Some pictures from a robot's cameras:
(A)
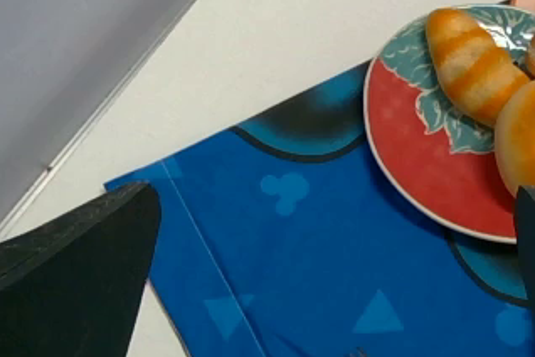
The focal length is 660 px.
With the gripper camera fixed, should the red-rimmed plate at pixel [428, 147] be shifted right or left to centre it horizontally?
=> left
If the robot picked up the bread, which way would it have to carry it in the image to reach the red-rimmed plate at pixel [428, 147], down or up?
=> down
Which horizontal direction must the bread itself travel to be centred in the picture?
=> left
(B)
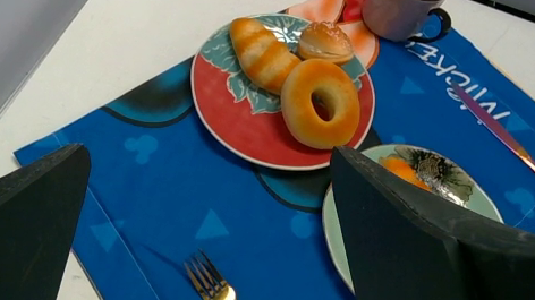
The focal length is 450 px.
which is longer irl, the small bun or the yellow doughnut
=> yellow doughnut
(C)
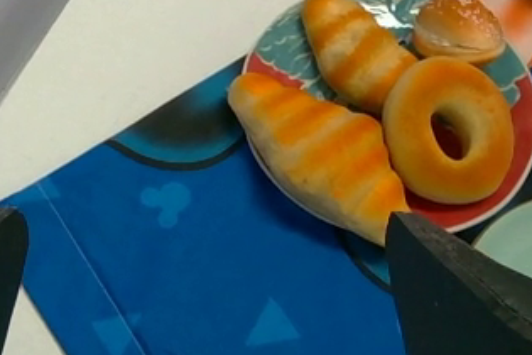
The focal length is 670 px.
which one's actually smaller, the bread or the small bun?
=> small bun
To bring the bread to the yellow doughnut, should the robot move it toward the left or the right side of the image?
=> right
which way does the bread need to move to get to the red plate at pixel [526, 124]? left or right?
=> right
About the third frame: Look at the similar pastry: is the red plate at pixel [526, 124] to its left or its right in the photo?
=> right
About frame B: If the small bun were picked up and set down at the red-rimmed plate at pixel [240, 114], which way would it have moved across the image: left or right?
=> left
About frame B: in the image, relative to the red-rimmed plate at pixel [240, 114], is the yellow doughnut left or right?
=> right
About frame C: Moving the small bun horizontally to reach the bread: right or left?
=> left
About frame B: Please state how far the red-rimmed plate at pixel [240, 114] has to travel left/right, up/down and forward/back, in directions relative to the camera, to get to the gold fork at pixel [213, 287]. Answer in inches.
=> left 1.1, down 6.3 and back 3.6
